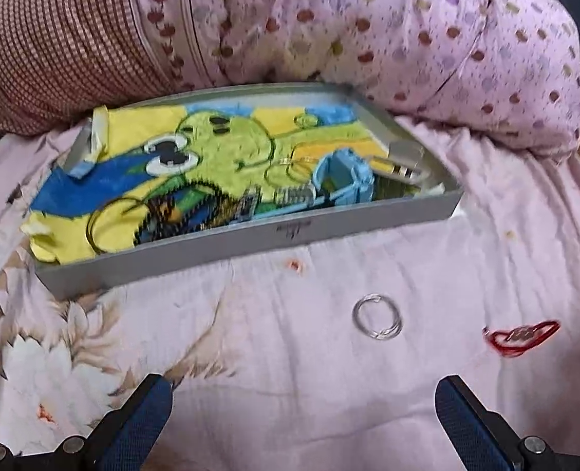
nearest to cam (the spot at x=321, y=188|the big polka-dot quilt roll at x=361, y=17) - the spot at x=321, y=188
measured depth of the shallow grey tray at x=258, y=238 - 0.208 meters
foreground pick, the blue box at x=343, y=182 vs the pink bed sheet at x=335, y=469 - the pink bed sheet
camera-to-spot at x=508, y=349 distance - 0.165 meters
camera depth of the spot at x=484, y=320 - 0.183 meters
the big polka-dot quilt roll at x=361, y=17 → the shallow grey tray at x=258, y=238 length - 0.298 meters
